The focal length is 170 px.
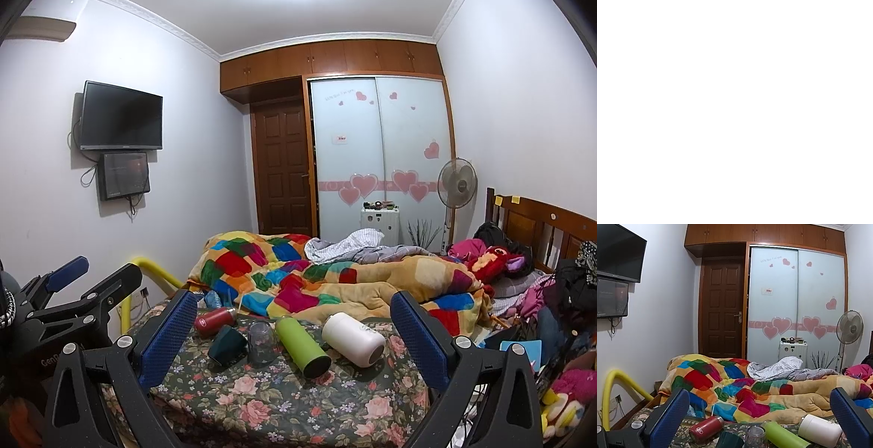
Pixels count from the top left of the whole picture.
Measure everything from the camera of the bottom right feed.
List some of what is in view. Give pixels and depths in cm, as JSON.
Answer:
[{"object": "dark green cup", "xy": [728, 446], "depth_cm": 38.7}]

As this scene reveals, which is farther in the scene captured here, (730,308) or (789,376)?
(730,308)

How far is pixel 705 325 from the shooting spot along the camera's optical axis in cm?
308.0

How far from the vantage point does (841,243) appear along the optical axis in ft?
6.425

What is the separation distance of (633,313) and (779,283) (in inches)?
74.04

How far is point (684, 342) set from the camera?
2.730m

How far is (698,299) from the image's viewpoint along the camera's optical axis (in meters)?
3.027

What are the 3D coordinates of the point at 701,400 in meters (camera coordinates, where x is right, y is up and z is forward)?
(-0.171, -0.313, 0.768)

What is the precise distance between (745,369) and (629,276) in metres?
1.286

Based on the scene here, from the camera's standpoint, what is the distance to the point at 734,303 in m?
2.945

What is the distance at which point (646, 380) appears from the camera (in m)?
1.635

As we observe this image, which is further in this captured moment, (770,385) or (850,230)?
(850,230)

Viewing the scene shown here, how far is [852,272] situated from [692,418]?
8.396 feet

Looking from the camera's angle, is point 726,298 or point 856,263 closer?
point 856,263

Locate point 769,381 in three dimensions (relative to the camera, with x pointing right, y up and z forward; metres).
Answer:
(0.216, -0.296, 1.038)

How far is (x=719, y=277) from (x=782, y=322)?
1.451 m

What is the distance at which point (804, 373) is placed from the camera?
998 millimetres

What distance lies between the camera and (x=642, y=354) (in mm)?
1589
